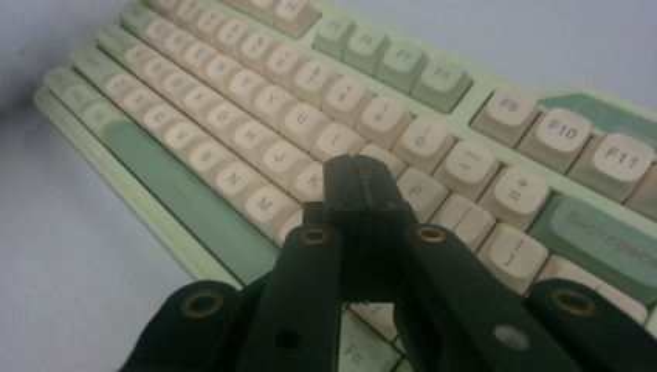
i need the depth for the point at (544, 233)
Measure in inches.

4 inches or so.

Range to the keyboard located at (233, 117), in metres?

Depth: 0.15 metres.

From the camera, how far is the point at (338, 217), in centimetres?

8 centimetres.

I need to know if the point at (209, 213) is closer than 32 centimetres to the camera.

Yes

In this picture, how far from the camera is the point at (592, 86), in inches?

About 6 inches from the camera.

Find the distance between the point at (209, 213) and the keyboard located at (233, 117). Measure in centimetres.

About 5 centimetres, straight-line.

